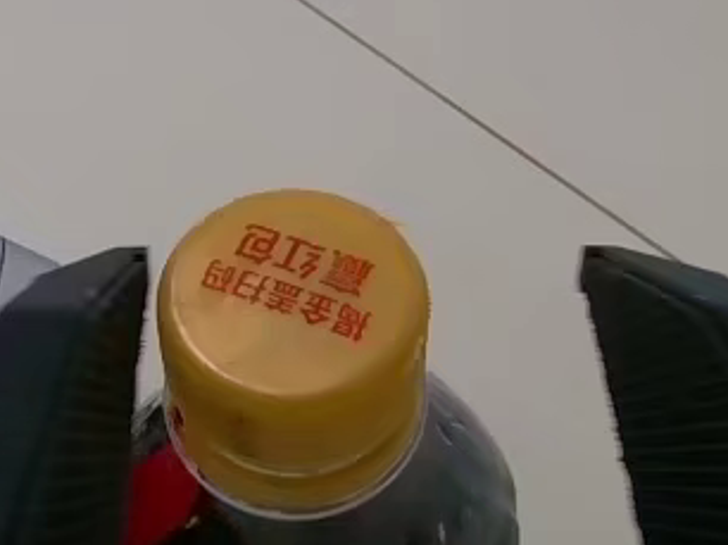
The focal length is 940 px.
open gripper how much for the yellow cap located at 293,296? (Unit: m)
0.027 m
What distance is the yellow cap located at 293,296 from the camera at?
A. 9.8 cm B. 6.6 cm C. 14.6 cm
A
